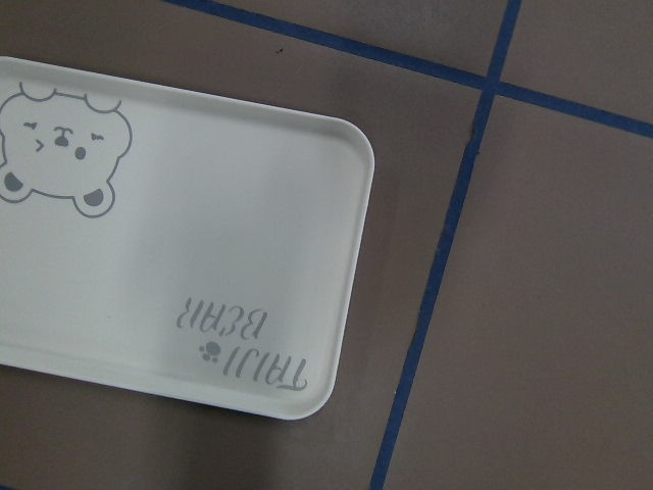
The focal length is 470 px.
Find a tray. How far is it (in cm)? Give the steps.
Location: (182, 225)
Endpoints: (136, 389), (191, 92)
Size in the image = √((191 − 136)² + (389 − 92)²) = 302 px
Physical size ≈ 22.6 cm
Distance from the camera = focal length × physical size ÷ size in the image = 470 × 22.6 ÷ 302 = 35.2 cm
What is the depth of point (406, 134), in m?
0.356
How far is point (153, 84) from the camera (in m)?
0.352
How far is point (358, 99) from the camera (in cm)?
35.6
